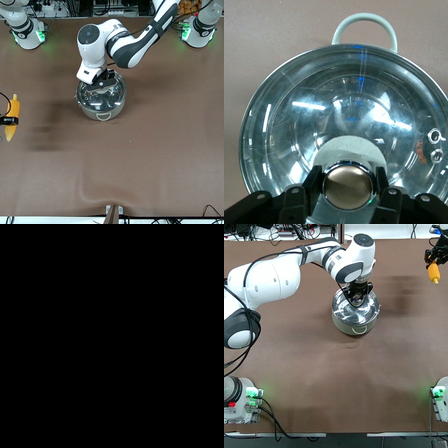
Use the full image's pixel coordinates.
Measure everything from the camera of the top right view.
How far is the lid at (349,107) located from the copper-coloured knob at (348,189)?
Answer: 3.6 inches
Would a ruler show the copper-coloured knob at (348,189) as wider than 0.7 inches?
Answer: yes
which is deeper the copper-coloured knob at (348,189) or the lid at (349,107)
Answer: the lid
